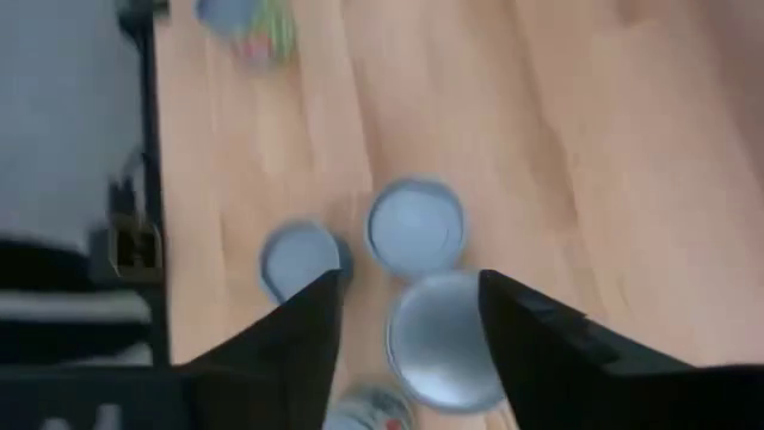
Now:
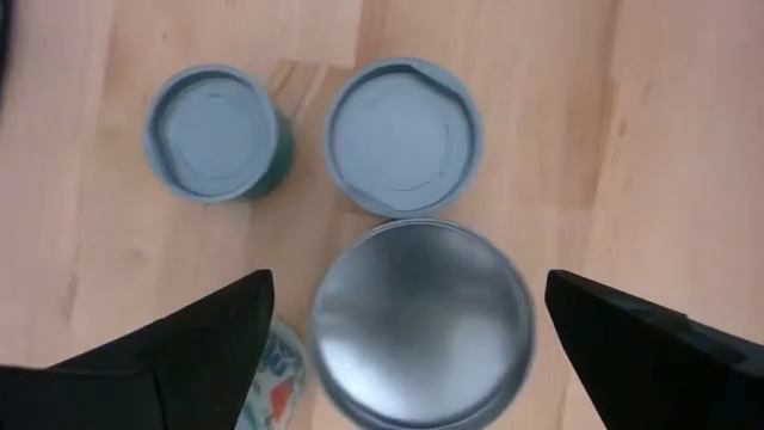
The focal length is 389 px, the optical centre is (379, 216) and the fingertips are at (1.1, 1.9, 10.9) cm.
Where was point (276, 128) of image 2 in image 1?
[337, 247]
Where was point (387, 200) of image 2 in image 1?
[419, 266]
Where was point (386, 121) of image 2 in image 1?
[401, 219]
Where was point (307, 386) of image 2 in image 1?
[412, 421]
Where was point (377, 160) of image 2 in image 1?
[404, 245]
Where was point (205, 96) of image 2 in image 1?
[289, 243]
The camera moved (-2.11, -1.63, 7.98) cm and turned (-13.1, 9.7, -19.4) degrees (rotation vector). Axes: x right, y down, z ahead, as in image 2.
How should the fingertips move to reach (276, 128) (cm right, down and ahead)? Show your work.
Same point in image 1: (337, 247)
Lens distortion: small
Corrected for the turn = (337, 247) rotated by (13.1, -9.7, 19.4) degrees = (276, 131)
Shift in y = 131 - 128 = 3 px, too small to triangulate
Depth by eye ≈ 18.1 cm
Right of the camera = (x - centre x) × depth / focal length = (276 - 379) × 18.1 / 389 = -4.8 cm
Down from the camera = (y - centre y) × depth / focal length = (128 - 216) × 18.1 / 389 = -4.1 cm
From the fingertips = (right, down, depth) - fingertips = (-4.8, -4.1, 18.1) - (1.1, 1.9, 10.9) = (-5.9, -6.0, 7.2) cm
Between the fingers? no
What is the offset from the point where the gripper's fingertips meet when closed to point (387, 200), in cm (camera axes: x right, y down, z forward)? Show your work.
Same point in image 1: (419, 266)
Lens distortion: small
Corrected for the turn = (419, 266) rotated by (13.1, -9.7, 19.4) degrees = (350, 177)
Shift in x = 350 - 387 = -37 px
Pixels from centre = 350 - 379 = -29 px
Depth = (focal length × move right - pixels from centre × move ahead) / shift = (389 × (-2.11) - (-29) × 7.98) / (-37) = (-820.79 - (-231.42)) / (-37) = -589.37 / (-37) = 15.9 cm
Right of the camera = (x - centre x) × depth / focal length = (387 - 379) × 15.9 / 389 = 0.3 cm
Down from the camera = (y - centre y) × depth / focal length = (200 - 216) × 15.9 / 389 = -0.7 cm
From the fingertips = (right, down, depth) - fingertips = (0.3, -0.7, 15.9) - (1.1, 1.9, 10.9) = (-0.8, -2.6, 5.0) cm
Between the fingers? no
